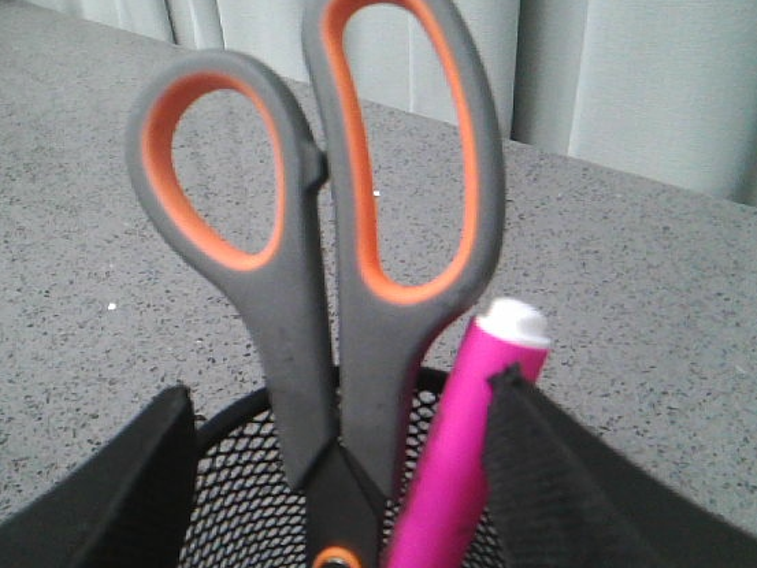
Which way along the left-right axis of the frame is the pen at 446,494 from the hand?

right

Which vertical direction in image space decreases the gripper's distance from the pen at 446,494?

down

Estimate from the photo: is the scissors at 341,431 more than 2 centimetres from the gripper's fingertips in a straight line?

no

